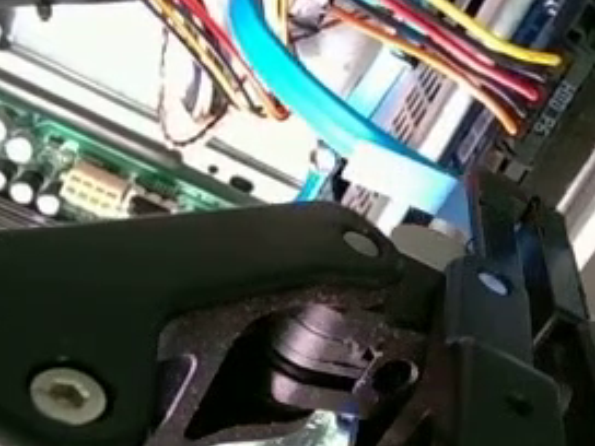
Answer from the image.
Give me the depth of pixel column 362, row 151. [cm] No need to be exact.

Its depth is about 15 cm.

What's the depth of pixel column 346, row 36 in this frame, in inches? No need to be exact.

12 in or so.

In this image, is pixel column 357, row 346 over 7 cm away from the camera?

yes

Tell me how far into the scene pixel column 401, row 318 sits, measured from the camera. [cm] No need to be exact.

11 cm.

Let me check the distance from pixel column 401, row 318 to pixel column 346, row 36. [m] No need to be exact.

Roughly 0.21 m.

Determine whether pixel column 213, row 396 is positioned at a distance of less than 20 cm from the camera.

yes

